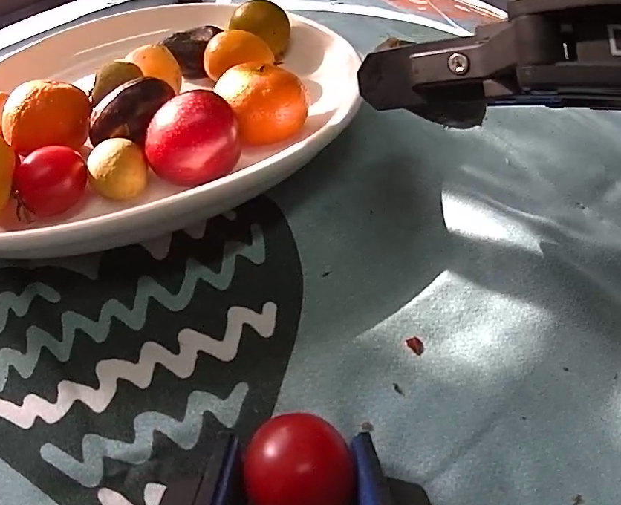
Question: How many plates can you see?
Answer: There is one plate in view.

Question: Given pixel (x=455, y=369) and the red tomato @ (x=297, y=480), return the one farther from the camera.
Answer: pixel (x=455, y=369)

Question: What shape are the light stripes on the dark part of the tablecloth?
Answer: Wavy zigzags

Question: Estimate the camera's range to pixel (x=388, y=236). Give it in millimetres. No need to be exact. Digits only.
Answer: 181

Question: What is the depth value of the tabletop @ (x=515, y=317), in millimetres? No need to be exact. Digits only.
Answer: 158

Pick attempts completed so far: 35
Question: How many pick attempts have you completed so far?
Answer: I have completed 35 pick attempts so far.

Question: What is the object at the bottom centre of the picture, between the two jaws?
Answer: A round, shiny red fruit, like a cherry tomato

